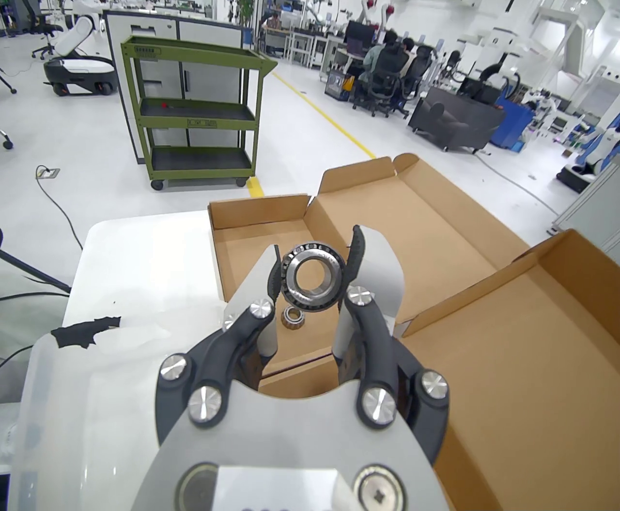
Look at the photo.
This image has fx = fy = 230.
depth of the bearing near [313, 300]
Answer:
11.8 cm
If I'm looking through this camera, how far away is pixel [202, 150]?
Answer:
156.8 cm
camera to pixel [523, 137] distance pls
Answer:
339.8 cm
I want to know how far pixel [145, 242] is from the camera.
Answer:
42.9 cm
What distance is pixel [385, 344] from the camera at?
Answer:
7.1 cm
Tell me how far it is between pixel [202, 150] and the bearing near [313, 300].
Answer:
175.1 cm
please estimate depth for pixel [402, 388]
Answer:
7.0 cm
